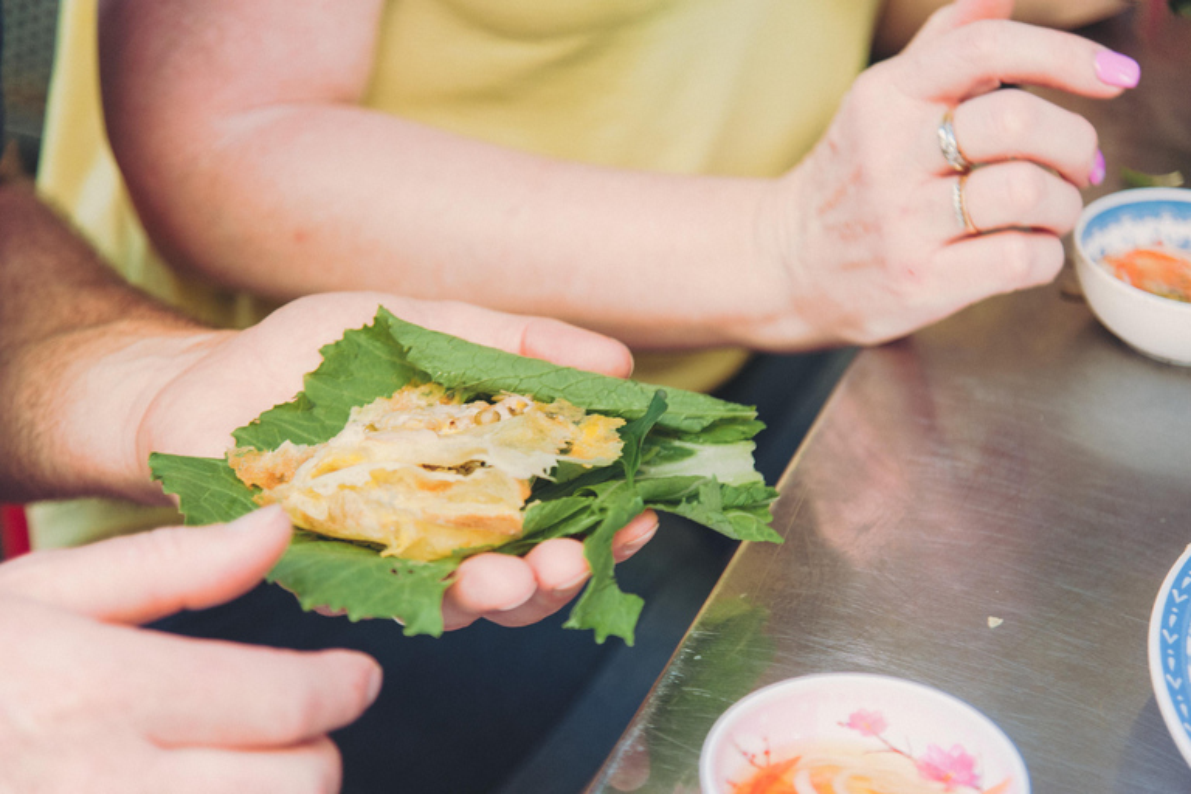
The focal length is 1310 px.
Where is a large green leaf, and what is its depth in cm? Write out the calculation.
Location: (546, 509)
Endpoints: (155, 472), (751, 472)
Apparent size = 751 - 155 = 596 px
Real size ≈ 17.1 cm
Distance = focal length × real size / apparent size = 1310 × 17.1 / 596 = 37.6 cm
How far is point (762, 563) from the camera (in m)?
0.386
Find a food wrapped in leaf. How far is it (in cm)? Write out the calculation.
Location: (467, 472)
Endpoints: (155, 476), (751, 462)
Apparent size = √((751 - 155)² + (476 - 462)²) = 596 px
Real size ≈ 16.9 cm
Distance = focal length × real size / apparent size = 1310 × 16.9 / 596 = 37.1 cm
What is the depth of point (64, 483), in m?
0.470
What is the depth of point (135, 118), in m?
0.492
